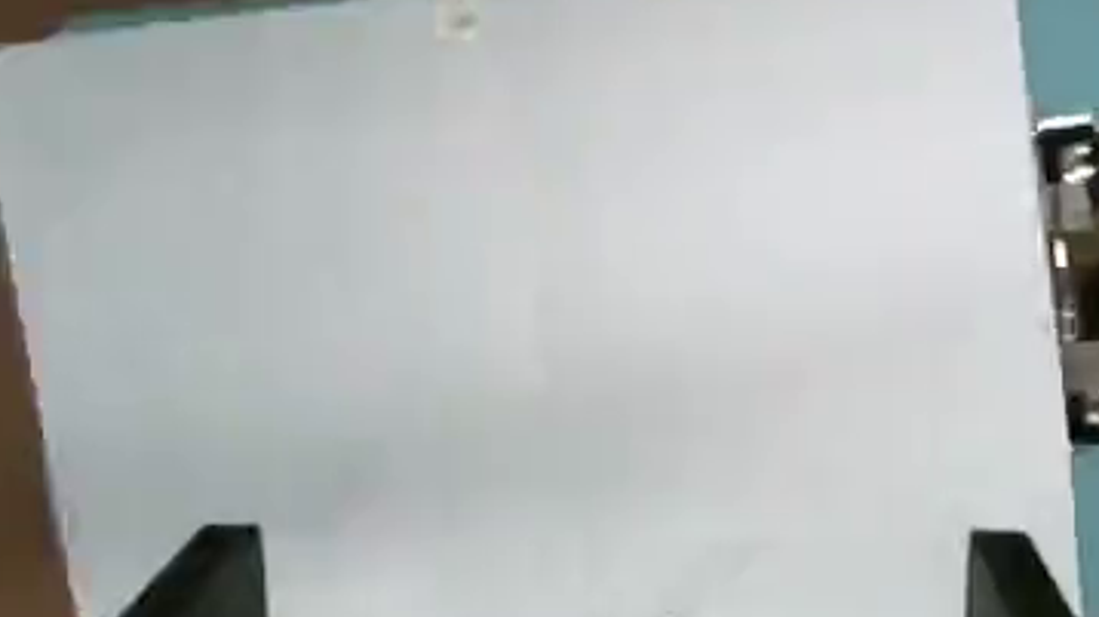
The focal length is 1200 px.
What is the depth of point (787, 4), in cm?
34.3
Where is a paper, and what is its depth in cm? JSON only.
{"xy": [597, 311], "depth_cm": 35.0}
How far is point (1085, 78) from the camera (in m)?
0.35
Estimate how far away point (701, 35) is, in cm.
34.4
